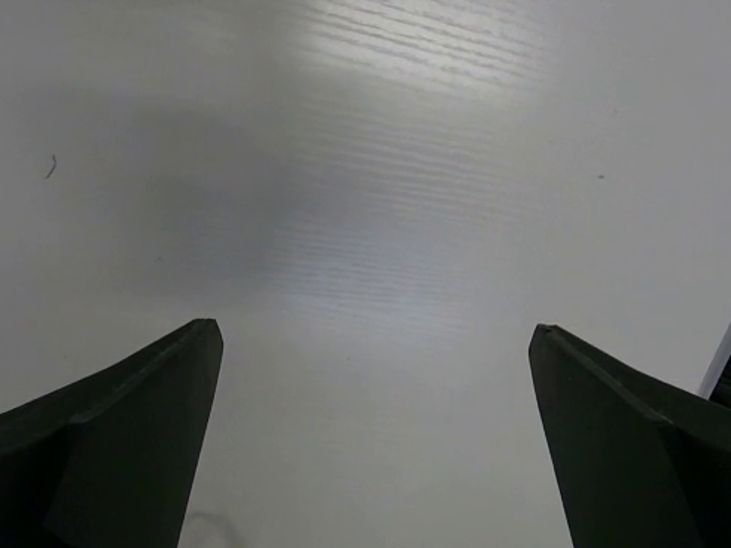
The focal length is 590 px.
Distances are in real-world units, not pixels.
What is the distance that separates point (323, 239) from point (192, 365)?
15.0cm

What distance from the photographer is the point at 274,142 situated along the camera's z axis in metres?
0.253

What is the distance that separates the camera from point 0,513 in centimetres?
6.6

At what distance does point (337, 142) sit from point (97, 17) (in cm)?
10.5

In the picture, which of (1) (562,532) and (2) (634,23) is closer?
(2) (634,23)

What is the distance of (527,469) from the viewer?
0.353 meters

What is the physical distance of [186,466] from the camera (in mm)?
127

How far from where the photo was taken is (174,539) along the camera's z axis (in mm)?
122

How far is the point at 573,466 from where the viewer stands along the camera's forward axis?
0.116 metres

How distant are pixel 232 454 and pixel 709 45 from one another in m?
0.312

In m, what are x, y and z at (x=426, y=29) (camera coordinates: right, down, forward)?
(0.026, -0.104, 0.243)

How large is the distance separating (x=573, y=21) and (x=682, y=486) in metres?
0.230

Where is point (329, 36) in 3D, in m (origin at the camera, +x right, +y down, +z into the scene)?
(-0.015, -0.098, 0.239)

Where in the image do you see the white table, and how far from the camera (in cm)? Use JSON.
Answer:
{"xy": [371, 112], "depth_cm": 25.4}

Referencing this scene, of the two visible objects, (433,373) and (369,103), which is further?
(433,373)

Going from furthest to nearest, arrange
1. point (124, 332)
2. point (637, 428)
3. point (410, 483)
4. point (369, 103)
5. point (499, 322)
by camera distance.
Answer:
point (410, 483)
point (499, 322)
point (124, 332)
point (369, 103)
point (637, 428)

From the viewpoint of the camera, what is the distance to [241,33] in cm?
23.4

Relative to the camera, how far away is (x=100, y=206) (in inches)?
9.98
